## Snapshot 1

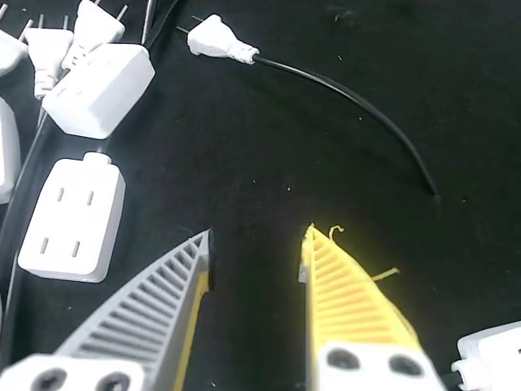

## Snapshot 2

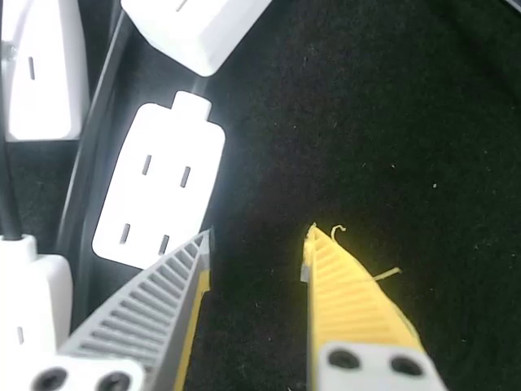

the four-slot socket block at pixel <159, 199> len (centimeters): 5.5
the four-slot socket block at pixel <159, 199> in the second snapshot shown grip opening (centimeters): 2.8
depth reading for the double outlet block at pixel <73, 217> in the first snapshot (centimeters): 14.9
